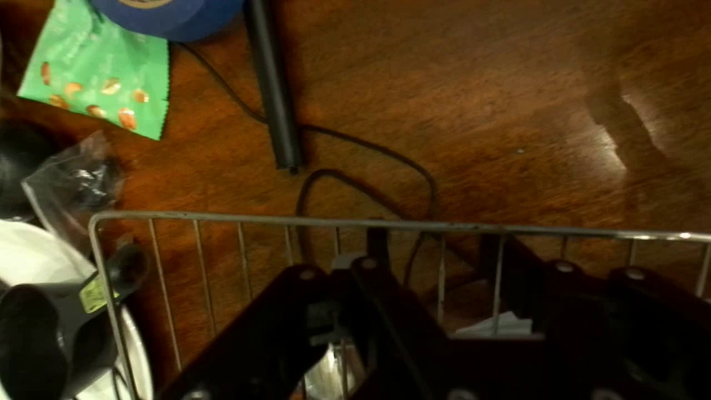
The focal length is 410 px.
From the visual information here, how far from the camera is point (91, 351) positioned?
248mm

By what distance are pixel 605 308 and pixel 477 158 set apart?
0.429 feet

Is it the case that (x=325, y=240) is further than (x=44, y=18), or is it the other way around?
(x=44, y=18)

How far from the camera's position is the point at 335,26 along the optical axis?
0.789 feet

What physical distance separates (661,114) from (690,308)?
14.6cm

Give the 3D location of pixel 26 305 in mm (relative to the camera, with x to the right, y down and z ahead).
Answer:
(-220, 69, 271)

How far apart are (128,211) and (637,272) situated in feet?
0.96

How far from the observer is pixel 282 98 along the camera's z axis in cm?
23.3

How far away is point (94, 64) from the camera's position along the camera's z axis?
25.4 cm

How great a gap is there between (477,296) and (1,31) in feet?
1.25

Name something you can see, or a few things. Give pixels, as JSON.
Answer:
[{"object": "silver wire rack", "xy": [333, 223]}]

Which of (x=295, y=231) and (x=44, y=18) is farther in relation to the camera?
(x=44, y=18)

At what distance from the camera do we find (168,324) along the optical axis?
295 mm

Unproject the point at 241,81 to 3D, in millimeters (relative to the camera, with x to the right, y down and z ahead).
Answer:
(-74, -76, 258)

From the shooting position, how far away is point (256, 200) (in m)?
0.27

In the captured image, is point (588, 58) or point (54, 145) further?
point (54, 145)

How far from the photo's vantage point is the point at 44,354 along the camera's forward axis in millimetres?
280

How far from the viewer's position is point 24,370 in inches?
10.73
